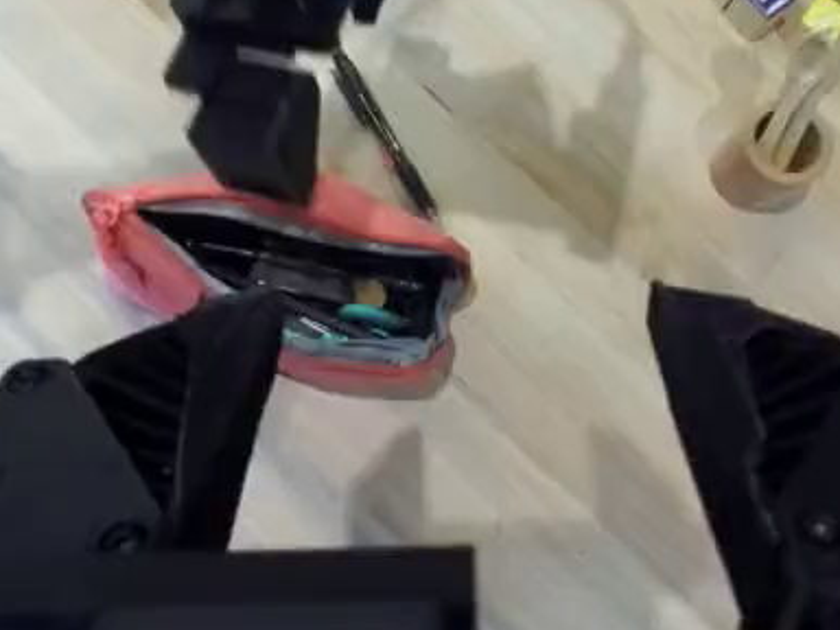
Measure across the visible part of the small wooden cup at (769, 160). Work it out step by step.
Actual size ≈ 5.7 cm
Endpoints: (735, 135), (809, 190)
Apparent size = √((809 − 735)² + (190 − 135)²) = 92 px
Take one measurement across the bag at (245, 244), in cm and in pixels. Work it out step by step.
Actual size ≈ 20.1 cm
Endpoints: (124, 188), (451, 341)
Apparent size = √((451 − 124)² + (341 − 188)²) = 361 px
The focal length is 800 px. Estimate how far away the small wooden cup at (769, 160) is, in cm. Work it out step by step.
Distance from the camera = focal length × actual size ÷ apparent size = 800 × 5.7 ÷ 92 = 49.6 cm
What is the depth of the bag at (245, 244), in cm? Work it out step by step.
Distance from the camera = focal length × actual size ÷ apparent size = 800 × 20.1 ÷ 361 = 44.5 cm
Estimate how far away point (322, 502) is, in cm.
48.3
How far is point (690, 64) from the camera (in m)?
0.574
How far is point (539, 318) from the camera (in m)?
0.520
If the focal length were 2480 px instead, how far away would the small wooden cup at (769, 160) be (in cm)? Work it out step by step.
Distance from the camera = focal length × actual size ÷ apparent size = 2480 × 5.7 ÷ 92 = 153.7 cm
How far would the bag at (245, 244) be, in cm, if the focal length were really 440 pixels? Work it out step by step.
Distance from the camera = focal length × actual size ÷ apparent size = 440 × 20.1 ÷ 361 = 24.5 cm
